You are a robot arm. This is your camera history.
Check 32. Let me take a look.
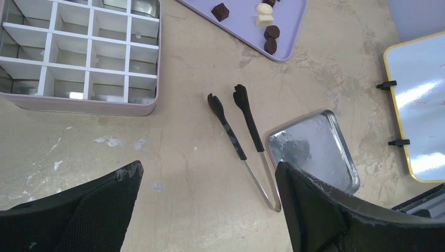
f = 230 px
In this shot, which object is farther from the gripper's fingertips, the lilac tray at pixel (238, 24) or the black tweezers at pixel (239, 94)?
The lilac tray

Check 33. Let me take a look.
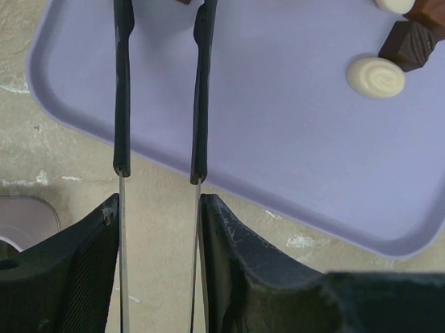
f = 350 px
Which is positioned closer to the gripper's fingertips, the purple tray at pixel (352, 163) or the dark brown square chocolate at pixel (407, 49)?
The purple tray

